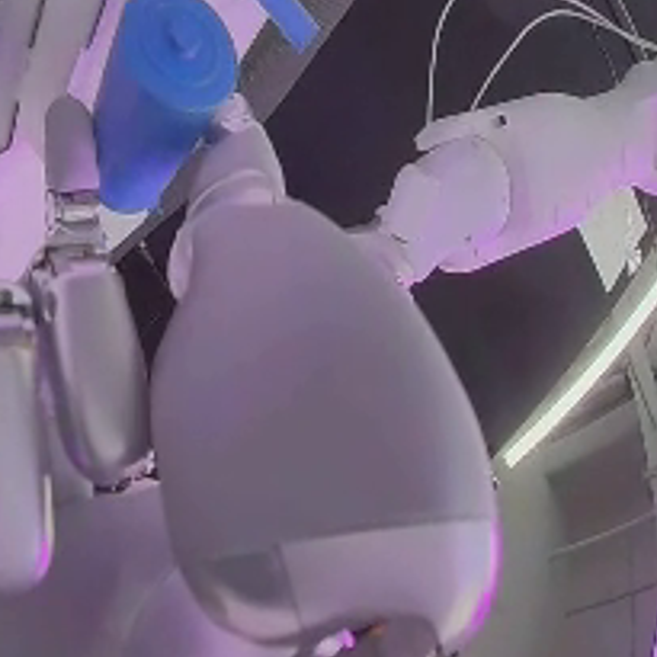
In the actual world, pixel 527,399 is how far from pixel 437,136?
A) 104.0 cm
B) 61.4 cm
A
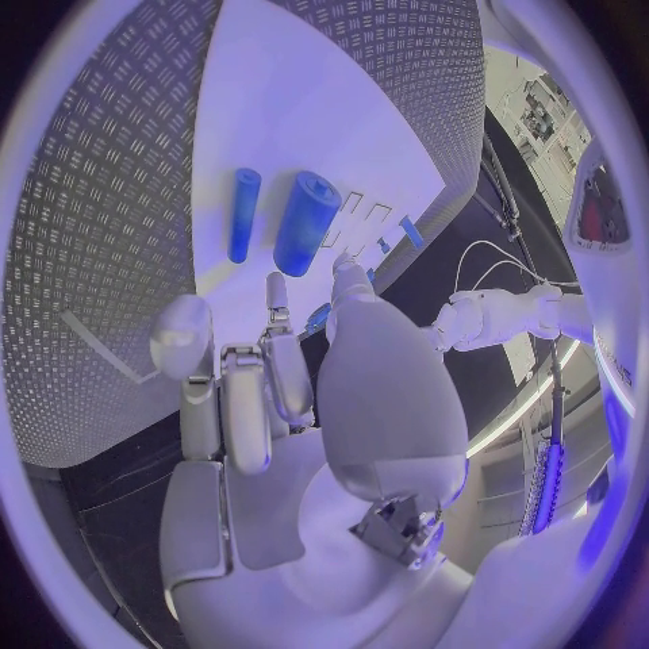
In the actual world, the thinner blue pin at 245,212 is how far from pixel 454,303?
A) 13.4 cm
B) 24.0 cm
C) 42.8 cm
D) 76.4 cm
C
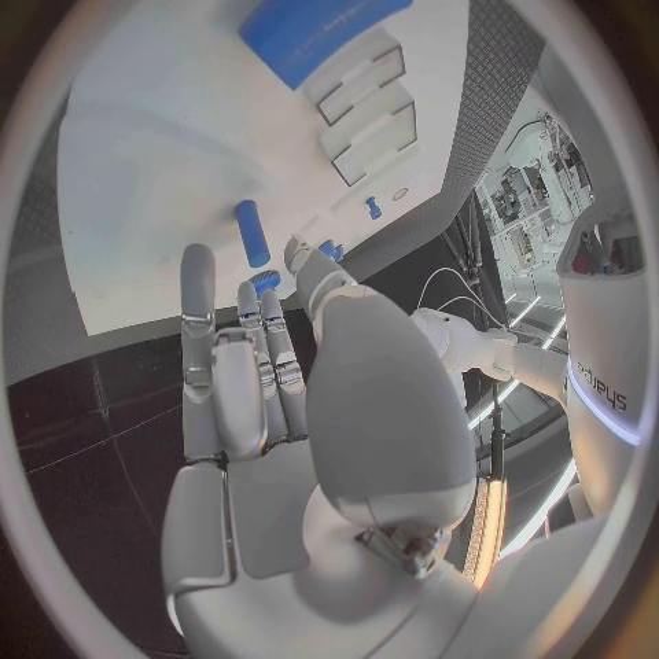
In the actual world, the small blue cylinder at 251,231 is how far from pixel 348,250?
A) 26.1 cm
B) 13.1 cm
A
